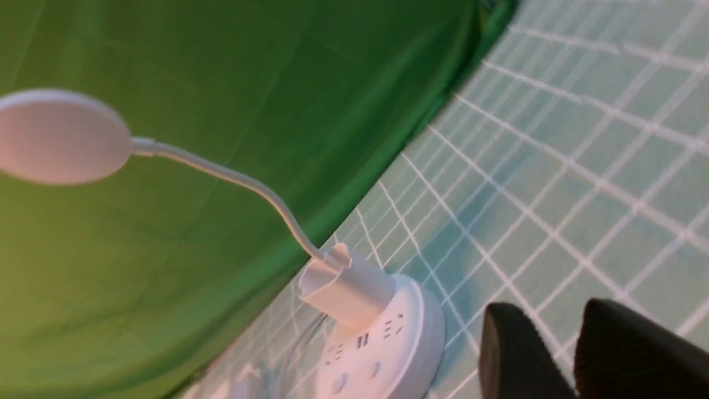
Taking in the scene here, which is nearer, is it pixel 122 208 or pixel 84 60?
pixel 84 60

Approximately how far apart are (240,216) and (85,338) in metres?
0.286

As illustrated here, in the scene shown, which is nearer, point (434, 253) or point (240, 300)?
point (434, 253)

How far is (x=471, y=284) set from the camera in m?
0.412

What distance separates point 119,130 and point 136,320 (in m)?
0.463

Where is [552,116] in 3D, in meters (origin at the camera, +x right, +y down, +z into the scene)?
(0.168, -0.082, 0.450)

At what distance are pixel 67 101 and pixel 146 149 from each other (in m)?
0.055

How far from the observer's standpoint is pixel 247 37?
0.581 meters

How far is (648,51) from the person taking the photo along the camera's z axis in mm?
394

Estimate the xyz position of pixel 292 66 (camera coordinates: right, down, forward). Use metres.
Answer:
(-0.087, -0.170, 0.602)

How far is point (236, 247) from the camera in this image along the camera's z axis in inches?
27.19

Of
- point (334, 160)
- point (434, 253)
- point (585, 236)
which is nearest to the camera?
point (585, 236)

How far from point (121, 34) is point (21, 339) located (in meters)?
0.447

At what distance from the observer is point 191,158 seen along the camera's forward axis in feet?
1.167

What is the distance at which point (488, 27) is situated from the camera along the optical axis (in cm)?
61.0

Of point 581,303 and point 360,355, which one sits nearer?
point 581,303

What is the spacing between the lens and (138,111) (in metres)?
0.595

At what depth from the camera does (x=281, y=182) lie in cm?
65.7

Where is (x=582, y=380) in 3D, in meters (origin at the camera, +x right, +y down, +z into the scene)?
(0.046, 0.036, 0.106)

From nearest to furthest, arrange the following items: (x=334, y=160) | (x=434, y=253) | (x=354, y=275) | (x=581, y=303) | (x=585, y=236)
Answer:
(x=581, y=303), (x=585, y=236), (x=354, y=275), (x=434, y=253), (x=334, y=160)

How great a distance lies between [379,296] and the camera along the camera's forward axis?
0.428 m

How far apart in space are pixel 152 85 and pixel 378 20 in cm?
27.4

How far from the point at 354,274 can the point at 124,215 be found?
38.2 centimetres
